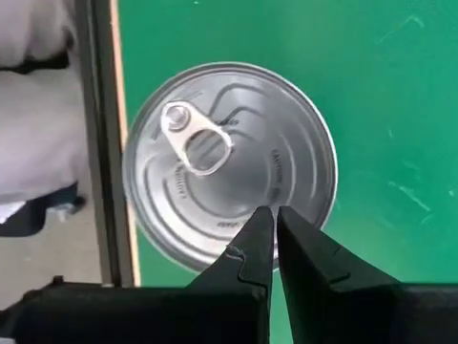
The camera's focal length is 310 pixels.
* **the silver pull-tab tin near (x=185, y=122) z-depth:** 13.1 cm
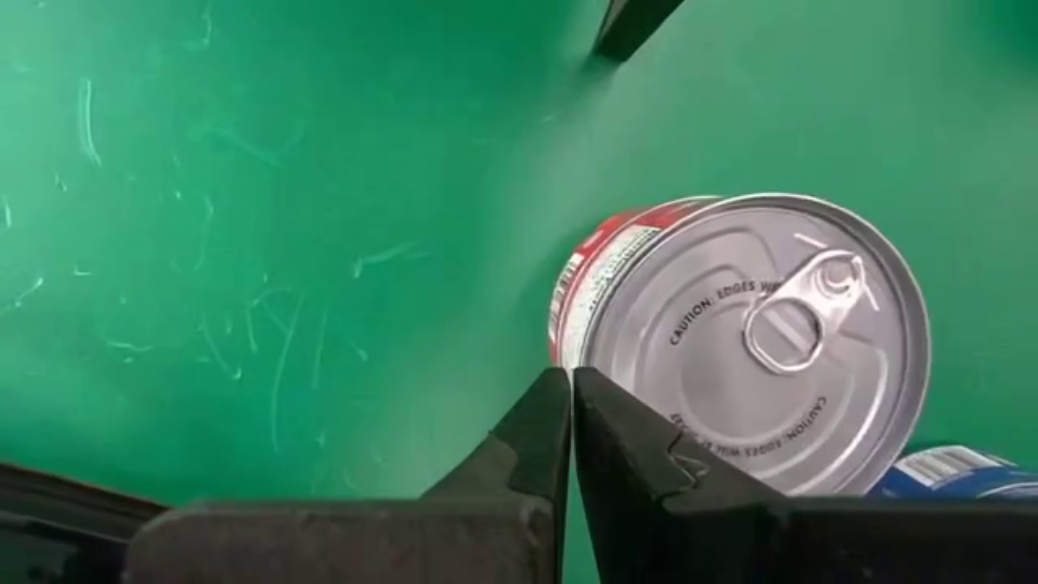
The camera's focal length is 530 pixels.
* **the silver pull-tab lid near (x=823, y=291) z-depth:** 11.2 cm
